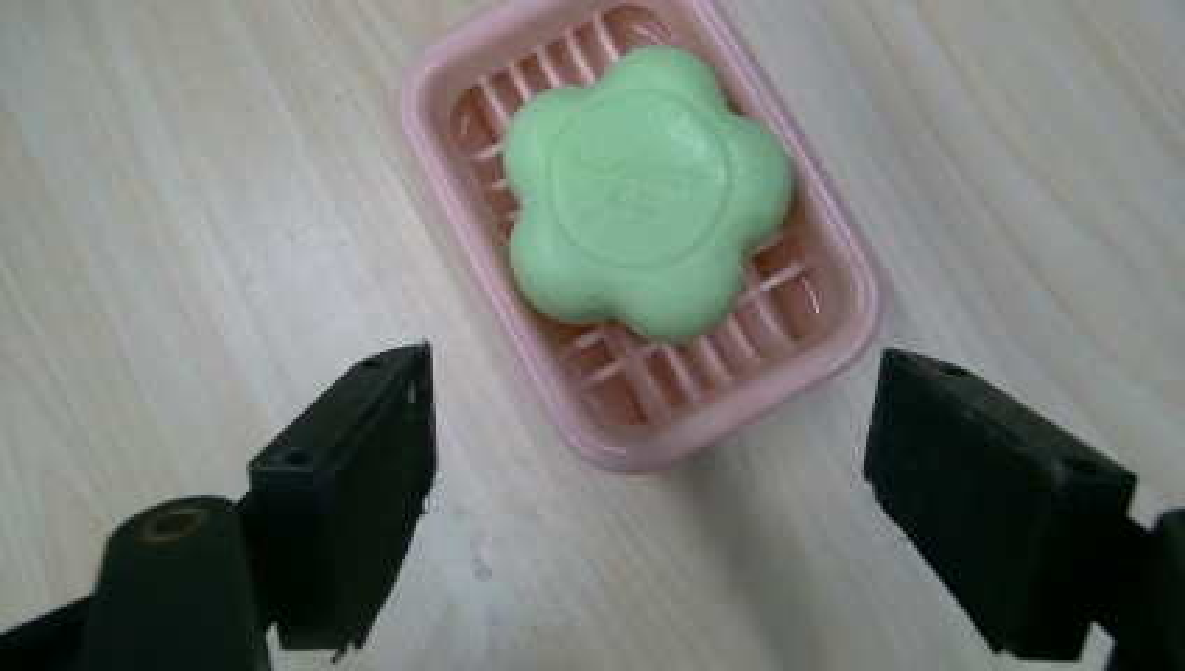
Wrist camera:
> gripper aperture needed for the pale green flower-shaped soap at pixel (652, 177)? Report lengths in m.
0.058
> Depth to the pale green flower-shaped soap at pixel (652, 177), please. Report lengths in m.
0.122
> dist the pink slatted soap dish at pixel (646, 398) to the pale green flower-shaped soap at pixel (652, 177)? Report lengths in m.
0.054
